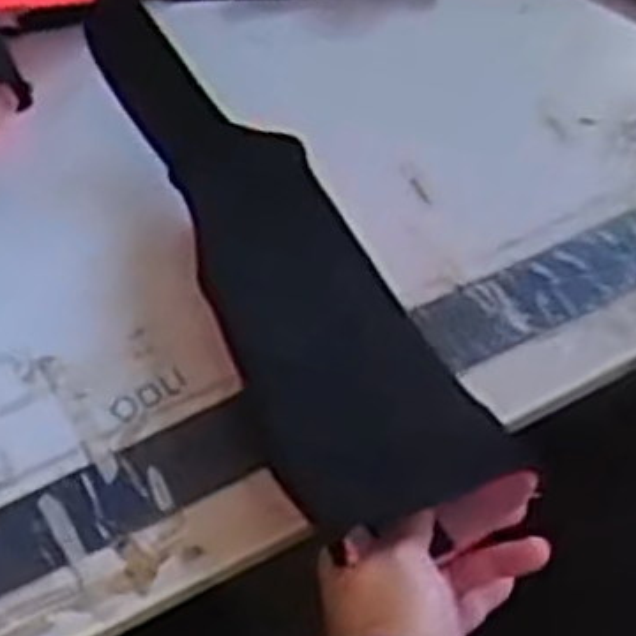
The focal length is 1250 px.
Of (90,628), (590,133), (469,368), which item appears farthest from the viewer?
(590,133)

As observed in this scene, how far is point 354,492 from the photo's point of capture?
57.4cm

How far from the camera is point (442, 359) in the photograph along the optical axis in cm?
59.6

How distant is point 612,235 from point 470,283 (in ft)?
0.251

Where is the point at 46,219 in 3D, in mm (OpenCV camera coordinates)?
(-137, -50, 627)

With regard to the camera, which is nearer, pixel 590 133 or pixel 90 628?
pixel 90 628

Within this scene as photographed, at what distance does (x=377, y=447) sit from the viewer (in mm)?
574

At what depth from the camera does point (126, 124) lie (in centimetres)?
62.9

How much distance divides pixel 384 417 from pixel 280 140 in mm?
142

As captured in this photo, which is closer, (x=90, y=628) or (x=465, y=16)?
(x=90, y=628)

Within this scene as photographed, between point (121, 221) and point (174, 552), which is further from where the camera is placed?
point (121, 221)

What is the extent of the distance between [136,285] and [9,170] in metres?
0.087

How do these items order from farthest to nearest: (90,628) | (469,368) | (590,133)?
(590,133) → (469,368) → (90,628)

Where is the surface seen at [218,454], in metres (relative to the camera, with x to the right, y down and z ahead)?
(-0.045, 0.062, 0.567)

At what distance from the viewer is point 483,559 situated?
0.550 metres

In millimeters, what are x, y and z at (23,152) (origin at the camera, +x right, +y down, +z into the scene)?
(-147, -82, 620)

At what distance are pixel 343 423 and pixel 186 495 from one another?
0.080 m

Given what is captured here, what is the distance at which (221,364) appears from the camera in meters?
0.579

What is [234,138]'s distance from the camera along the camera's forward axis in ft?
1.979

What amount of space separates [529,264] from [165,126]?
0.622 ft

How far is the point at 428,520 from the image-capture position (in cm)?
51.6

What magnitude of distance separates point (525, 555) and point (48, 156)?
11.84 inches

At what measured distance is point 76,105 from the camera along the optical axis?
0.627 m
